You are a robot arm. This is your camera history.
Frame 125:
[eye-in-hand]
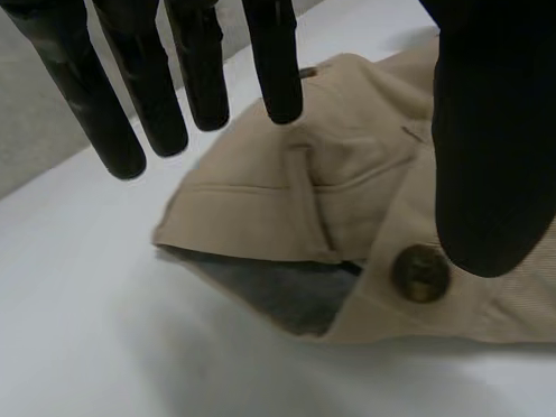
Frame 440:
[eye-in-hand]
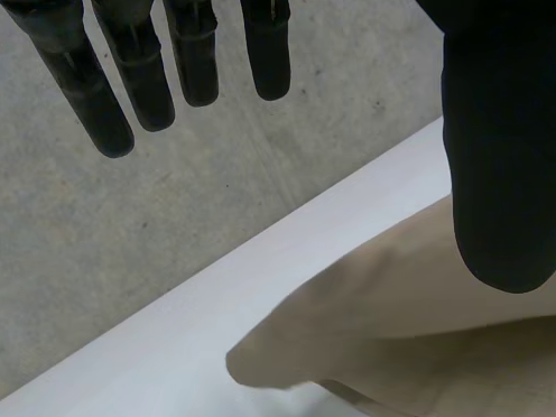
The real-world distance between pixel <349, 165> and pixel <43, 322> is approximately 510 millimeters.
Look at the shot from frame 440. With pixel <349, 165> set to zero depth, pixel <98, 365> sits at -200 millimeters.
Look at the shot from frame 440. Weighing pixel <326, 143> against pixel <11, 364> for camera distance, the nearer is pixel <11, 364>.
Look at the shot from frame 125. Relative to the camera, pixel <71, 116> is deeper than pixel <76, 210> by 118 millimeters.
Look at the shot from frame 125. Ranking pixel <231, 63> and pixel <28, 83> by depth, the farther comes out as pixel <231, 63>.
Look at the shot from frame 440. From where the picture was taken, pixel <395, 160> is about 708 millimeters away.
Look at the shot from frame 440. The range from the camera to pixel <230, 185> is 659 millimeters.
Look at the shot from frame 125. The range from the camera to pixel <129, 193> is 488 millimeters.
